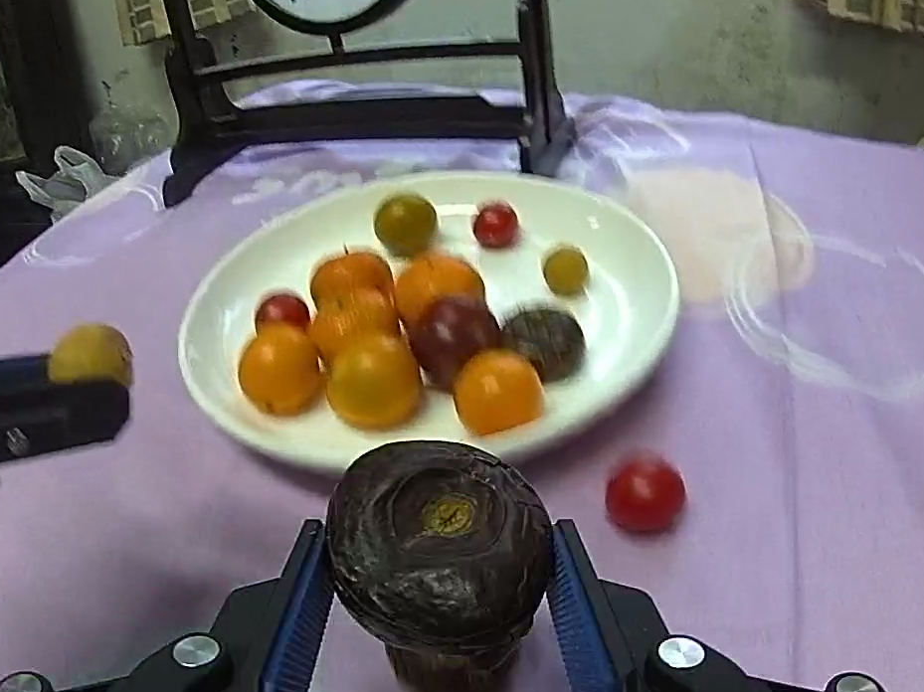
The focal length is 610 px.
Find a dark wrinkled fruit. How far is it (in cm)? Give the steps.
Position in the image: (439, 539)
Edges: (328, 508), (535, 612)
Size in the image = √((535 - 328)² + (612 - 508)²) = 232 px
True size ≈ 4.3 cm
Distance from the camera = focal length · true size / size in the image = 610 · 4.3 / 232 = 11.3 cm
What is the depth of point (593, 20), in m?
0.887
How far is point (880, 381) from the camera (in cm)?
24.2
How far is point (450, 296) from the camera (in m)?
0.267
